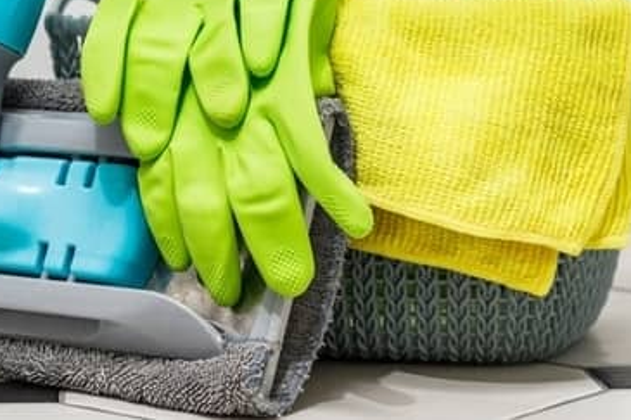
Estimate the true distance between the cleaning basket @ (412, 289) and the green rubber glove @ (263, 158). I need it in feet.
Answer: 0.4 feet
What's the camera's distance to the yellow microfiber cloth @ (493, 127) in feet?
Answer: 4.1 feet
